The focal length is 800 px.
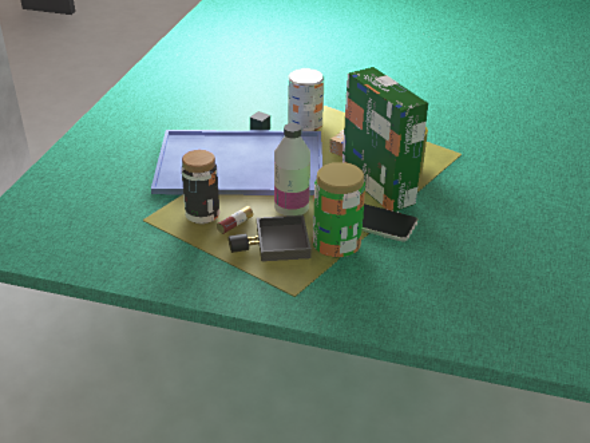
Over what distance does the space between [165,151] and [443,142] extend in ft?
1.85

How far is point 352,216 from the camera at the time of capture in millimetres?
1276

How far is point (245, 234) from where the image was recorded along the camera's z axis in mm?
1333

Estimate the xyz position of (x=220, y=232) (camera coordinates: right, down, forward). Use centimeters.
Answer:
(-12.9, 1.9, 137.7)

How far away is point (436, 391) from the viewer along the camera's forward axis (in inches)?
80.12

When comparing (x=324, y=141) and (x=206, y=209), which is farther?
(x=324, y=141)

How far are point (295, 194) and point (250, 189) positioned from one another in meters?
0.11

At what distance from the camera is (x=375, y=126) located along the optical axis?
139.8cm

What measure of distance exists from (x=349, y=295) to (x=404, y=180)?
0.873ft

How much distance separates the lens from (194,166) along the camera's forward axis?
1.33m

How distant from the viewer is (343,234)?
1.29m

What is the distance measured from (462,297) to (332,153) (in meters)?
0.47

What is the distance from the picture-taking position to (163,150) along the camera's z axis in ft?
5.19

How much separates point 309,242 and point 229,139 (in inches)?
15.87

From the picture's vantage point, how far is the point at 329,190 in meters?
1.25

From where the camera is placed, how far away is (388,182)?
1.41m

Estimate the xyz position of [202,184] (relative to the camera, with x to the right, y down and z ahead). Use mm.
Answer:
(-155, -63, 1346)

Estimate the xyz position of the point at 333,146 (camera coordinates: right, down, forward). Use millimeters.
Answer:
(77, -148, 1592)

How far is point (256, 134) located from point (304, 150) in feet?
1.00
